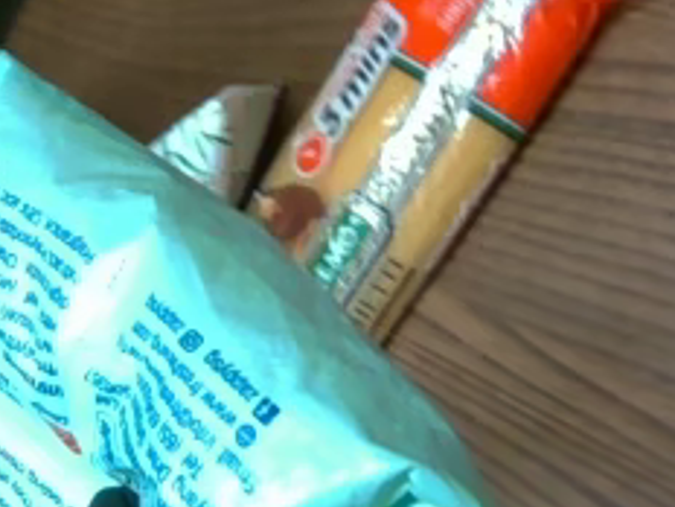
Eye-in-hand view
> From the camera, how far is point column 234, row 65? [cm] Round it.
46 cm
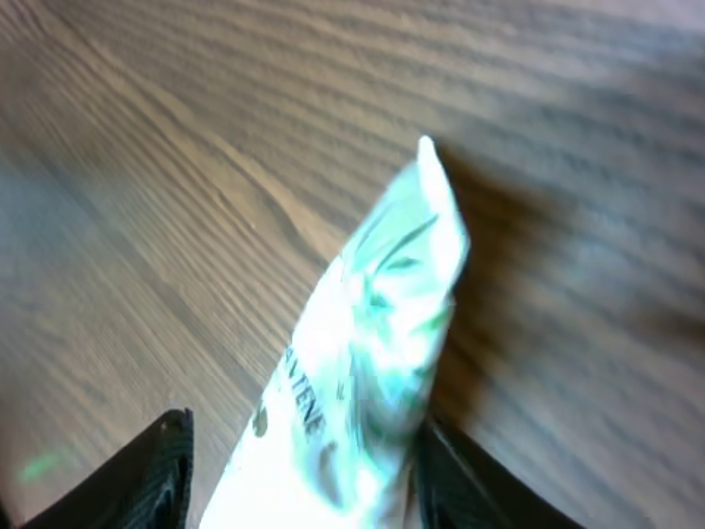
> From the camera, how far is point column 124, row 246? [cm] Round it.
22 cm
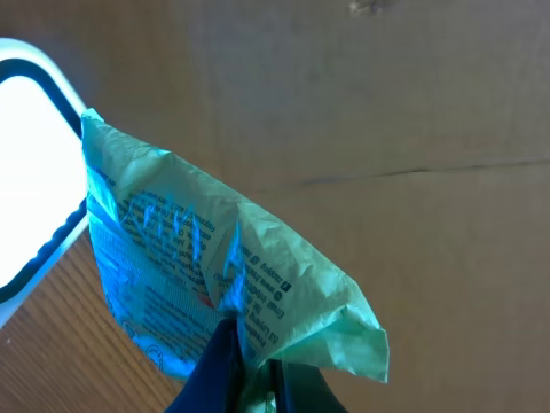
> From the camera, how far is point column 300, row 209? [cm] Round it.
27 cm
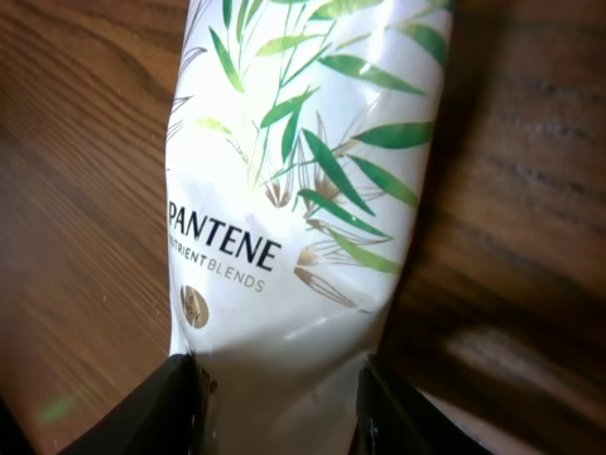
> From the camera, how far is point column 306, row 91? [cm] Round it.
7 cm
